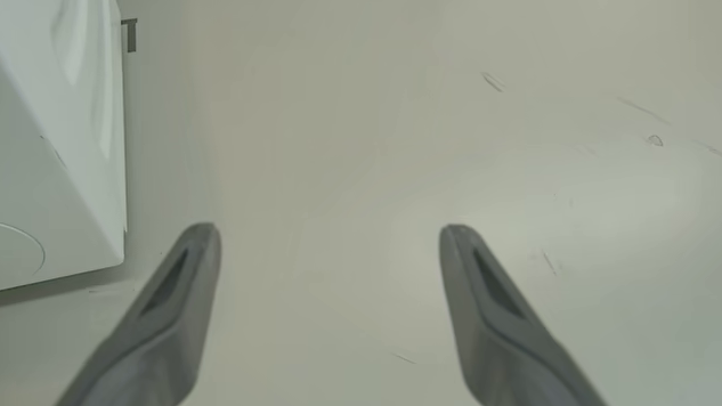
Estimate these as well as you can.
**Question:** Please tell me the depth of the surface at x=513, y=8 as seen from the camera.
**Answer:** Its depth is about 32.4 inches.

**Question:** Please tell me the depth of the surface at x=443, y=342 as seen from the camera.
**Answer:** Its depth is about 19.2 inches.

**Question:** Please tell me the depth of the surface at x=366, y=326 as seen from the camera.
**Answer:** Its depth is about 19.6 inches.

